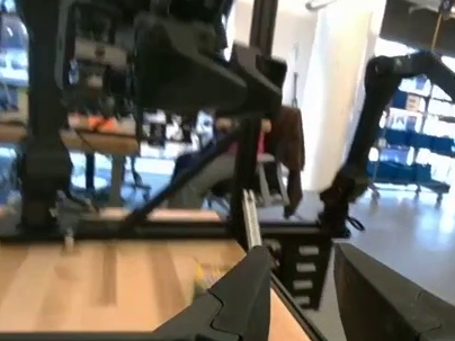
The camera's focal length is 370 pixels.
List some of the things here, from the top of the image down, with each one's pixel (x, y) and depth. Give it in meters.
- blue storage bin: [401, 137], 5.177 m
- blue storage bin: [418, 140], 5.188 m
- blue storage bin: [444, 145], 5.179 m
- blue storage bin: [387, 170], 5.247 m
- blue storage bin: [422, 172], 5.271 m
- blue storage bin: [404, 173], 5.251 m

